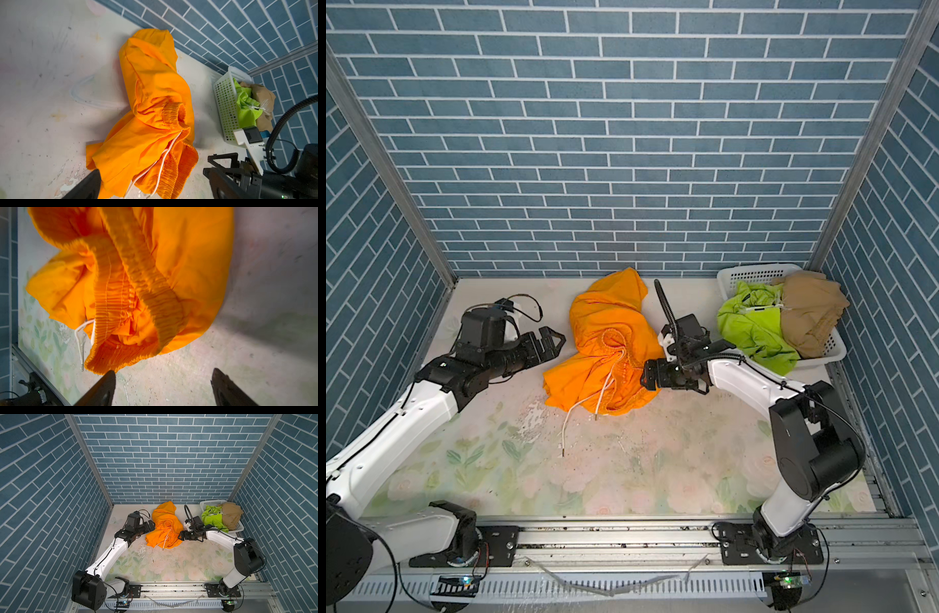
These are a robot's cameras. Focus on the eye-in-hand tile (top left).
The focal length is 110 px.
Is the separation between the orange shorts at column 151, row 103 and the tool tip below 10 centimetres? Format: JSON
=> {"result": false}
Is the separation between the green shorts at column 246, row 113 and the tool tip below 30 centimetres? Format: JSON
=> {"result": false}
